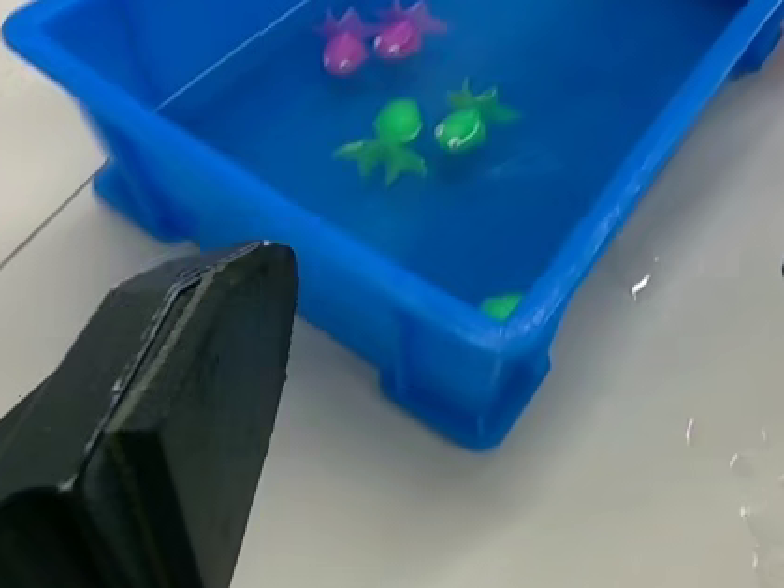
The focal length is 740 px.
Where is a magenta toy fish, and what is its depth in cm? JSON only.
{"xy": [406, 25], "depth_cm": 32.6}
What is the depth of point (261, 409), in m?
0.084
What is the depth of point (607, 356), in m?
0.274
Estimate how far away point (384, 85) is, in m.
0.312
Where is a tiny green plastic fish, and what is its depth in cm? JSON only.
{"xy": [397, 124], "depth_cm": 29.0}
